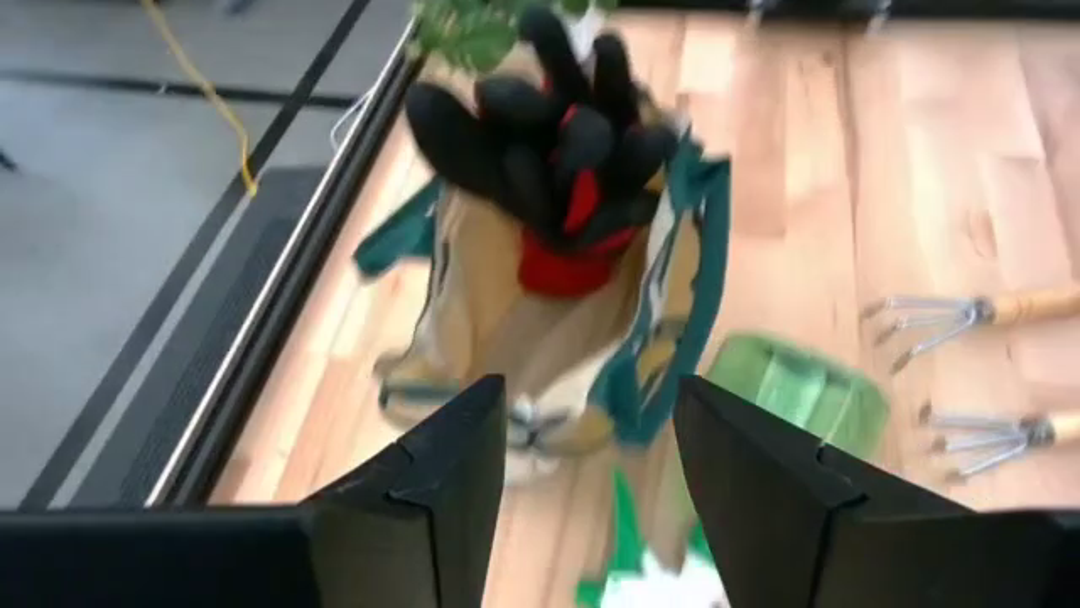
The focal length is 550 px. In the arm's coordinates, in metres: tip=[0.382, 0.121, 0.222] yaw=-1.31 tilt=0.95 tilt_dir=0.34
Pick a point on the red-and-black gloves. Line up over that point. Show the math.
Red-and-black gloves: at (549, 142)
Spot straight below the gripper: (616, 573)
Error right in the picture ≈ -0.015 m
Error up in the picture ≈ 0.153 m
Picture right, in the arm's axes = (cos(yaw), sin(yaw)) = (cos(-1.31), sin(-1.31)) = (0.258, -0.966)
Picture up, in the arm's axes = (-sin(yaw), cos(yaw)) = (0.966, 0.258)
Move = error right * picture right + error up * picture up = -0.015 * (0.258, -0.966) + 0.153 * (0.966, 0.258) = (0.144, 0.054) m
Goal = tip + move = (0.382, 0.121) + (0.144, 0.054) = (0.526, 0.175) m
Distance to move = sqrt(0.144^2 + 0.054^2) = 0.154 m
Lined up before moving (within 0.02 m)? 0.154 >= 0.02, so no
